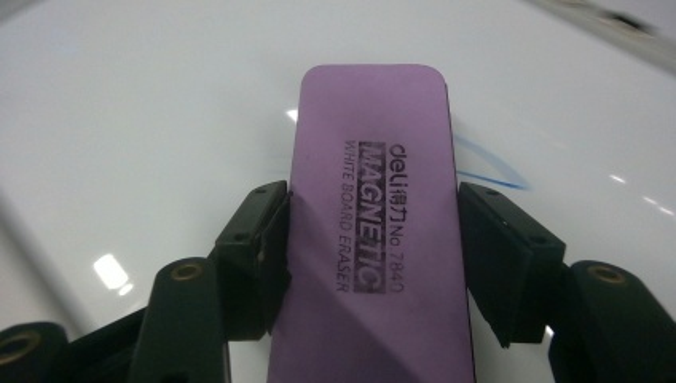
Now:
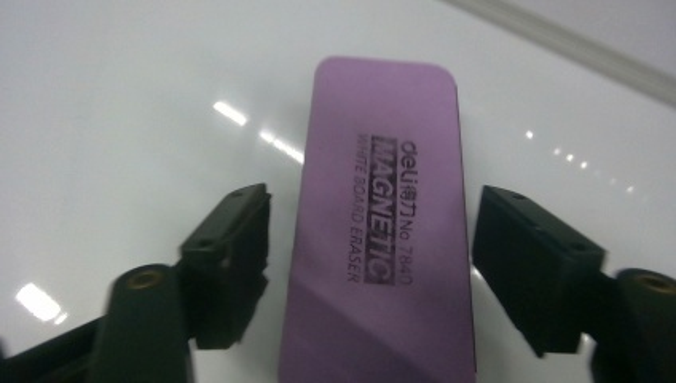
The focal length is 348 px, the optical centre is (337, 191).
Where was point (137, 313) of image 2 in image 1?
on the gripper
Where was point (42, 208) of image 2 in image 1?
hidden
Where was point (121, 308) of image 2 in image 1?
on the gripper
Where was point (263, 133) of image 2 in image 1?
hidden
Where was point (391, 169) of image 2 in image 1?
moved
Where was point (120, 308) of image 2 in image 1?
on the gripper
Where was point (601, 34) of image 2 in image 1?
out of view
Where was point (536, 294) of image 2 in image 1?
on the gripper
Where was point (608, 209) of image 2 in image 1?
out of view
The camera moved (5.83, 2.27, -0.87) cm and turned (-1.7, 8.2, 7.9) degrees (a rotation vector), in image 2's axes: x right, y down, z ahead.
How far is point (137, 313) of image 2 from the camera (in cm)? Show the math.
Same point in image 1: it moves with the camera, so can't triangulate
Depth ≈ 5.5 cm
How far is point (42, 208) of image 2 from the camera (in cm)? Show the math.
Same point in image 1: hidden, so can't triangulate
Depth ≈ 12.7 cm
